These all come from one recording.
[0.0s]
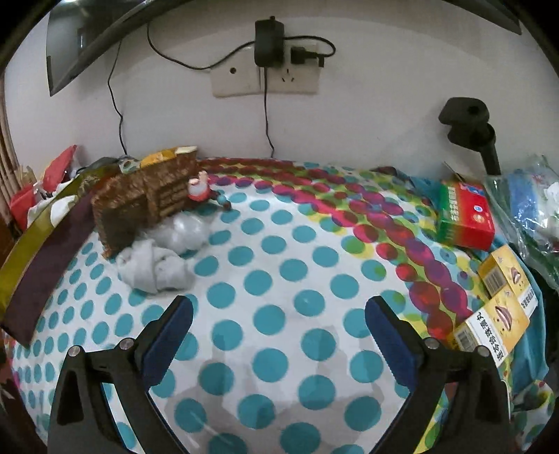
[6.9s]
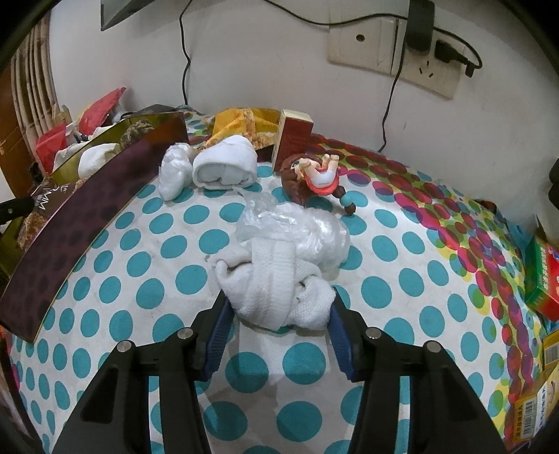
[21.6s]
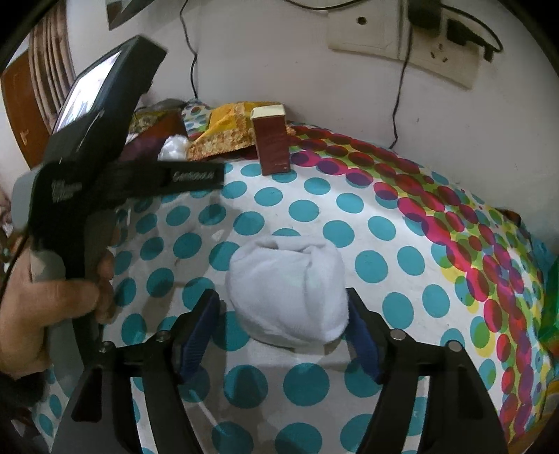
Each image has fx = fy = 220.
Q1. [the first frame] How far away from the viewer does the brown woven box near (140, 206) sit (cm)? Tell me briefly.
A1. Looks like 16.3 centimeters.

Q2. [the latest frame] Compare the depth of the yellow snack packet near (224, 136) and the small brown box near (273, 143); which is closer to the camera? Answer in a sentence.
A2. The small brown box is closest.

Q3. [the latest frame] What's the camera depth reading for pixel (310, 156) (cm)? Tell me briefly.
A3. About 22.2 centimeters.

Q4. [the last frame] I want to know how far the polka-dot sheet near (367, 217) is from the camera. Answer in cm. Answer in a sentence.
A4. I'd say 16.3 centimeters.

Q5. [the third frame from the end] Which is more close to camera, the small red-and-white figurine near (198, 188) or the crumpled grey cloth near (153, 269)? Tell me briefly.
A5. Going with the crumpled grey cloth.

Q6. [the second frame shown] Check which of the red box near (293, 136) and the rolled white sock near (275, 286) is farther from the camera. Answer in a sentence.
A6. The farther one is the red box.

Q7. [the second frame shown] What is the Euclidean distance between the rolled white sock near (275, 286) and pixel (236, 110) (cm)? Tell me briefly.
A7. ~22.0 centimeters

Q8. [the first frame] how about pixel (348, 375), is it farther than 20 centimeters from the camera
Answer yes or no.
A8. no

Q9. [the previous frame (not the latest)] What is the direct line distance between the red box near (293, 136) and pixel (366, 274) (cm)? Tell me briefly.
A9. About 13.8 centimeters, straight-line.

